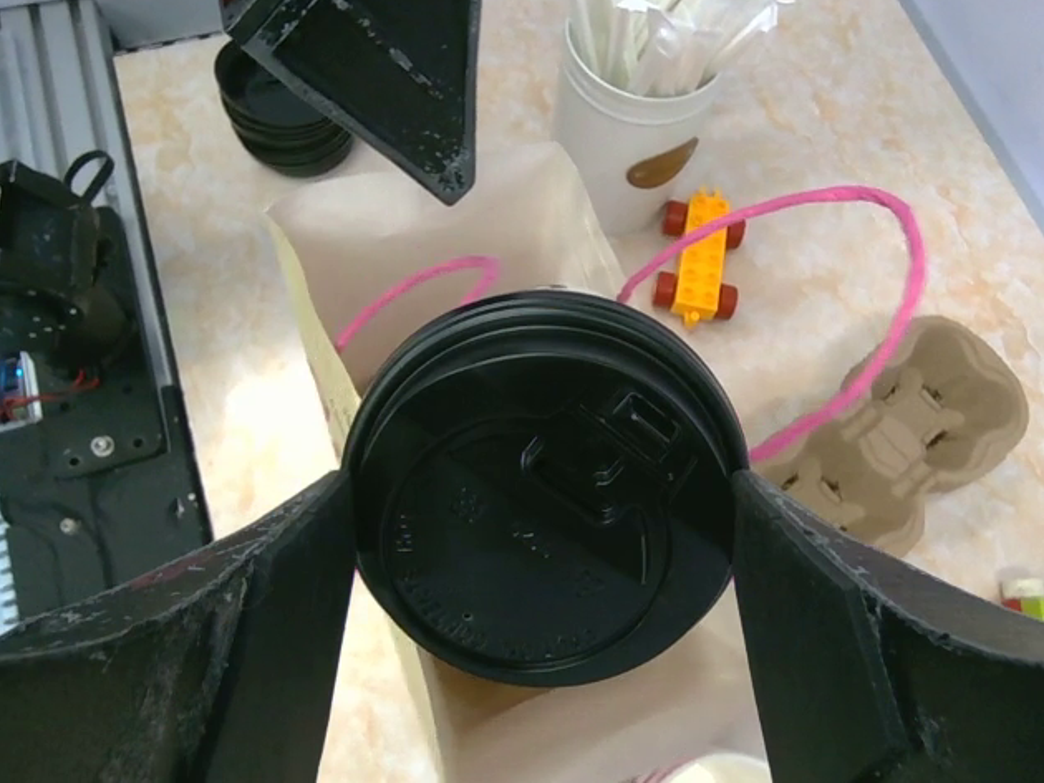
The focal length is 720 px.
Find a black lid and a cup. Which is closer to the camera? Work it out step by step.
Black lid: at (544, 456), depth ≈ 13.6 cm
Cup: at (627, 136), depth ≈ 46.3 cm
Depths: 13.6 < 46.3
Answer: black lid
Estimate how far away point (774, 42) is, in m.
0.660
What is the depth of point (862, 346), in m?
0.566
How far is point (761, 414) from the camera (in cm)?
53.7
